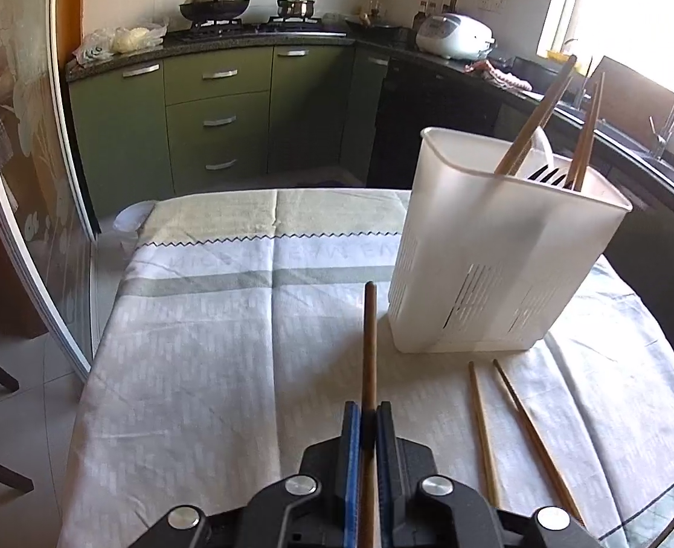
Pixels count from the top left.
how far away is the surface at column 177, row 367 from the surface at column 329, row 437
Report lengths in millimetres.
122

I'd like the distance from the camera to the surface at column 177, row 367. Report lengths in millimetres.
249

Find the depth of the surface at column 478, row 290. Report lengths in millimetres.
231

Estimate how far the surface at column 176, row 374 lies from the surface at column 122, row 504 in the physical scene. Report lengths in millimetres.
103

